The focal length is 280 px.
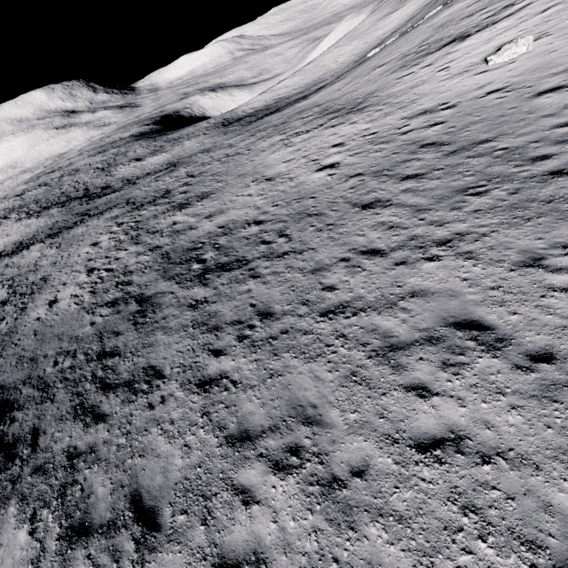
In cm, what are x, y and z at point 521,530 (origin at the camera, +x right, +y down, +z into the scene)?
(338, 350, 404)

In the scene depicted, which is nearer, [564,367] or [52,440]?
[564,367]

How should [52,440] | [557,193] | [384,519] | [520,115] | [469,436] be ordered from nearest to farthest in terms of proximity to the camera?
1. [384,519]
2. [469,436]
3. [557,193]
4. [52,440]
5. [520,115]

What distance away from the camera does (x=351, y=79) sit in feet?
99.0

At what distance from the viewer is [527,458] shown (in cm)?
454

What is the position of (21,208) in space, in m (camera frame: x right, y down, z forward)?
(-47.76, -13.82, 51.72)

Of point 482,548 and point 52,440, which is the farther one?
point 52,440

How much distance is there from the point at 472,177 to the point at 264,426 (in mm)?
10730

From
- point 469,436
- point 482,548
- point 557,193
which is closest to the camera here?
point 482,548

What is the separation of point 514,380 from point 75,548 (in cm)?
975

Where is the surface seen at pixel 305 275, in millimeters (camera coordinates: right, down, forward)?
(780, -302, 10188)

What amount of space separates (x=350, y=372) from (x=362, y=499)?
2.48m

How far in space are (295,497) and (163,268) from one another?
510 inches

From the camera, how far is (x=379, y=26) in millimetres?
59250

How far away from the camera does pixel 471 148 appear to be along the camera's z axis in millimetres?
11492

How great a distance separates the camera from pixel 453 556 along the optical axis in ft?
13.5

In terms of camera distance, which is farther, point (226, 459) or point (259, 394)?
point (259, 394)

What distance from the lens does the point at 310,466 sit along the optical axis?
18.6 feet

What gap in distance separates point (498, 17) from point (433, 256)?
942 inches

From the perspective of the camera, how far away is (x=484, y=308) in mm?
6637

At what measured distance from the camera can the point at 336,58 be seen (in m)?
61.9

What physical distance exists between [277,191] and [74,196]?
46592 millimetres

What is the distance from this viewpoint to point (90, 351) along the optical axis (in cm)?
1180
